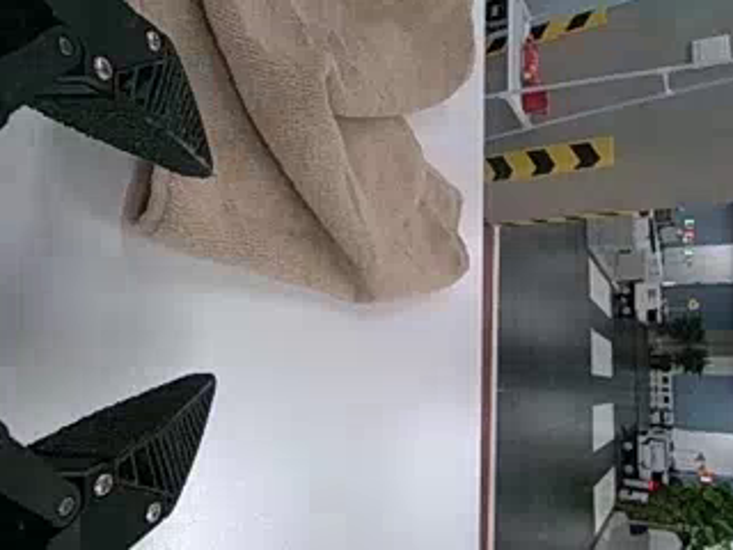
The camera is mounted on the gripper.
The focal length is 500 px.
Distance of point (376, 140) from the lens? Reply in plain English.
Answer: It's about 38.7 centimeters away.
Is point (585, 404) further away from the camera than point (438, 402)?
Answer: yep
Point (106, 276) is how far from the camera? Reply in plain English.
Answer: The camera is 23.2 centimeters from point (106, 276).
How far from point (585, 404) is point (376, 140)? Reply in plain English.
Answer: ~592.5 centimeters
Answer this for the image: point (385, 431) closer to the camera than point (525, 516)?
Answer: yep
Measure how far point (385, 431) and point (438, 402) are from each other. Reply in plain English.
Answer: roughly 9.4 centimeters
